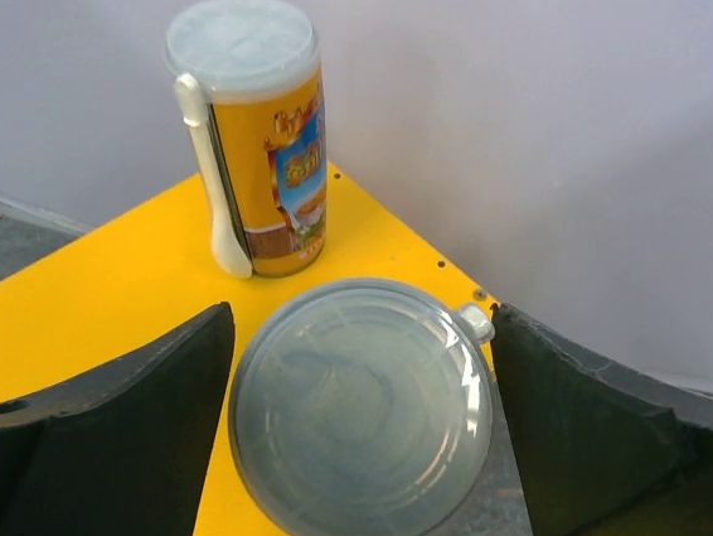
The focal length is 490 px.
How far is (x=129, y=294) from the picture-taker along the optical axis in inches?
11.64

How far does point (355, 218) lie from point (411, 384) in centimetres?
21.5

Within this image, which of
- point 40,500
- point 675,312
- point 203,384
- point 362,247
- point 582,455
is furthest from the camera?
point 675,312

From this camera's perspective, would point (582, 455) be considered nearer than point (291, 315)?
Yes

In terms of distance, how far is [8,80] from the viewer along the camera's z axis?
0.54 m

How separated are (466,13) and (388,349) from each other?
28.0 centimetres

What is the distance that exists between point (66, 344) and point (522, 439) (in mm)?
256

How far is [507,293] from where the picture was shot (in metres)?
0.57

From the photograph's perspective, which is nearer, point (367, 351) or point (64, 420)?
point (64, 420)

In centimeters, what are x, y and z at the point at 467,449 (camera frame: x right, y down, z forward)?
(2.8, 4.6, 12.3)

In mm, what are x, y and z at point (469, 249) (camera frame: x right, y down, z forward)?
(120, -20, 523)

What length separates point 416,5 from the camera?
33.0 cm

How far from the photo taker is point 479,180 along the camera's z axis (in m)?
0.44

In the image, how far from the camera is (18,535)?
0.06 m

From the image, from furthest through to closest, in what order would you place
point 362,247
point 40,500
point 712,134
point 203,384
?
1. point 712,134
2. point 362,247
3. point 203,384
4. point 40,500

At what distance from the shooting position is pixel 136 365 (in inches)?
3.85

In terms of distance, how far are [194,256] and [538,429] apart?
252mm

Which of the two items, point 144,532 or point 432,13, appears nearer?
point 144,532

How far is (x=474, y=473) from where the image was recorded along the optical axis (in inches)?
4.85

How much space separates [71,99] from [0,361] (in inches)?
14.23

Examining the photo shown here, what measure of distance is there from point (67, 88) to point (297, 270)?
38.7cm

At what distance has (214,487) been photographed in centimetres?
24.0

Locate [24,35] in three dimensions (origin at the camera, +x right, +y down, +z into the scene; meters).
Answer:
(-0.319, -0.223, 0.472)
